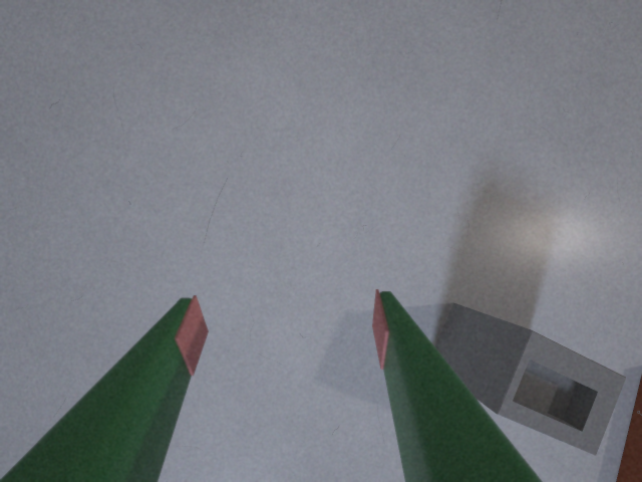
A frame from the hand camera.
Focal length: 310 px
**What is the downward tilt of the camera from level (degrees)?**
79

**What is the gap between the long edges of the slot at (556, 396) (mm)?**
26

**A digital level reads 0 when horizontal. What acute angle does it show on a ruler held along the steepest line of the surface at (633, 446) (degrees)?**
90

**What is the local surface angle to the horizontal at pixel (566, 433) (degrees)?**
0

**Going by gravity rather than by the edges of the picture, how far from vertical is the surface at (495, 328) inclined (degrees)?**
0

